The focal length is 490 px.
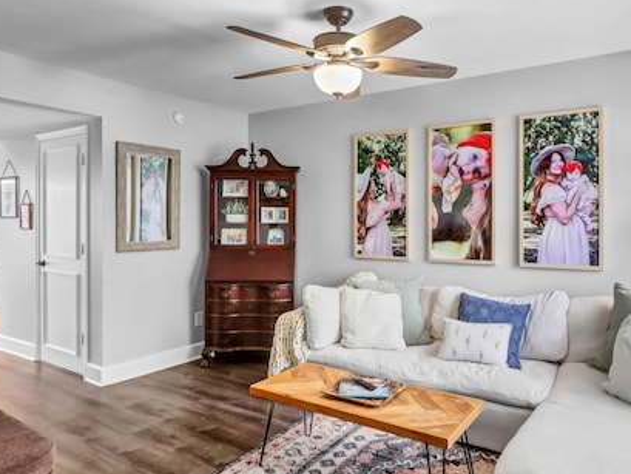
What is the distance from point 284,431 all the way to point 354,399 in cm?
88

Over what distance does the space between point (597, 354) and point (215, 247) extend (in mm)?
3270

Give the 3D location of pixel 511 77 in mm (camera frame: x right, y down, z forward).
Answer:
(1503, -1217, 3595)

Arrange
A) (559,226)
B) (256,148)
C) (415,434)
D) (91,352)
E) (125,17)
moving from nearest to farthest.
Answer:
(415,434)
(125,17)
(559,226)
(91,352)
(256,148)

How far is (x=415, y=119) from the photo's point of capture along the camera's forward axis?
4086 mm

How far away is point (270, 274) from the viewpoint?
181 inches

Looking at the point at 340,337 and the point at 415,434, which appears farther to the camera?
the point at 340,337

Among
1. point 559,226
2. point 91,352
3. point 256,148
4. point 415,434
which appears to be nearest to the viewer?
point 415,434

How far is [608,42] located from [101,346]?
171 inches

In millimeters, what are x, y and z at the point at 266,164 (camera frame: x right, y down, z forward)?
(-479, -726, 4870)

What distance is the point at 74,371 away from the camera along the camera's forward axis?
14.7 ft

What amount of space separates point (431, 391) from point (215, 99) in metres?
3.28

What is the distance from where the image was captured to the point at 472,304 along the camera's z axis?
11.0 feet

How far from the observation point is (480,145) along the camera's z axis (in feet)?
12.3

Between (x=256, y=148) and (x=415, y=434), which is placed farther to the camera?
(x=256, y=148)

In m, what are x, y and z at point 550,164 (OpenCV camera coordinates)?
(1.71, -0.53, 3.43)

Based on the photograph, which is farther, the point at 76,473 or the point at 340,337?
the point at 340,337

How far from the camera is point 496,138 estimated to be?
3669 millimetres

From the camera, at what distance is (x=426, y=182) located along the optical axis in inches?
159

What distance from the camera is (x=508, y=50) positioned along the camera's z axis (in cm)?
313

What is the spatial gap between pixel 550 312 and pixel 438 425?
1.47 m

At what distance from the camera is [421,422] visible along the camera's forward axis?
2.25m

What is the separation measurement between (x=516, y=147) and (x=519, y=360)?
156 centimetres
